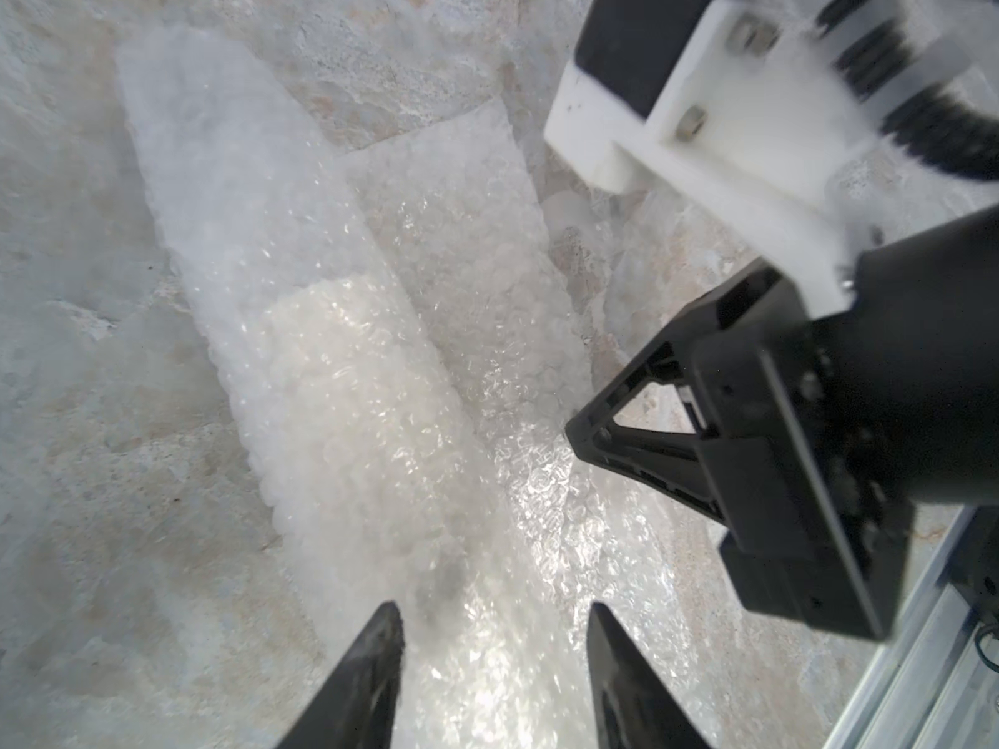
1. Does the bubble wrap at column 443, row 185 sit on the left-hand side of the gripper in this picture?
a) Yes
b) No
a) Yes
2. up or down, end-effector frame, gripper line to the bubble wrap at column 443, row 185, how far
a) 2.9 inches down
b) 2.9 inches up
b) 2.9 inches up
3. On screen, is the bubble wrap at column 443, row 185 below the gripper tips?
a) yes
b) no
b) no
